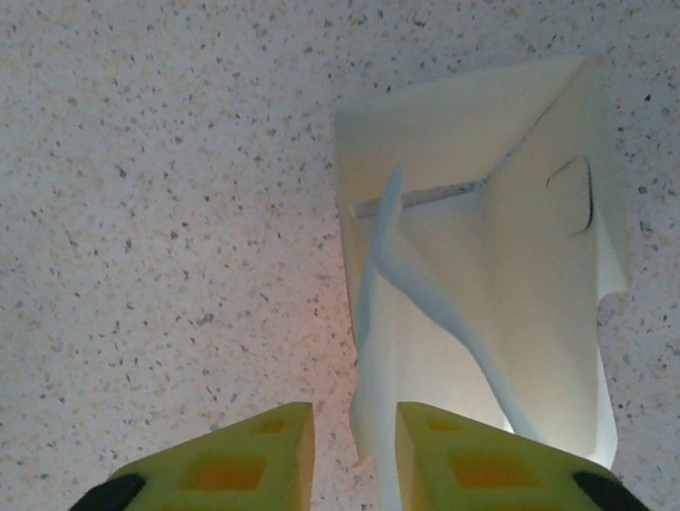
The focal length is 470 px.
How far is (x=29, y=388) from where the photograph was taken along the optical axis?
0.197 m

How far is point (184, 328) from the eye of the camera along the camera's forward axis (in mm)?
196

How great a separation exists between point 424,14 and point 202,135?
11.1 centimetres

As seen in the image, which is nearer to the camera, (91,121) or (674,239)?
(674,239)

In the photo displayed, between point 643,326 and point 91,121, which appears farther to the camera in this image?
point 91,121

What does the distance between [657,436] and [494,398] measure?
0.067 meters

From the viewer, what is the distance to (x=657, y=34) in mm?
196

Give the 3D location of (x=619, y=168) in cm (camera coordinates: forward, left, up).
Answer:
(19.1, -11.7, 3.6)

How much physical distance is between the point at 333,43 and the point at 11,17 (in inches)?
5.90

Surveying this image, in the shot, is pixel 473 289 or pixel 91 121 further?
pixel 91 121

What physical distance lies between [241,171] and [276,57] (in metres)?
0.053

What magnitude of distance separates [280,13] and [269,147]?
0.062 metres

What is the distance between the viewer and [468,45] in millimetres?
201

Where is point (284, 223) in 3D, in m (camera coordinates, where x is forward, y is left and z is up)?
(0.198, 0.023, 0.013)

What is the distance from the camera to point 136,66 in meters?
0.209

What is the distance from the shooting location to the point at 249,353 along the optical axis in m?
0.193

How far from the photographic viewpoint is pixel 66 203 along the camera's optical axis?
204 mm

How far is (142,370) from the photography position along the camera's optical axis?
0.195 meters

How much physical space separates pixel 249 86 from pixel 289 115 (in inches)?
0.88

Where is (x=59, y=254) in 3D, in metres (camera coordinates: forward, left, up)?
(0.202, 0.121, 0.000)

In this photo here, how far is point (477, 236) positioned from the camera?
18.8cm
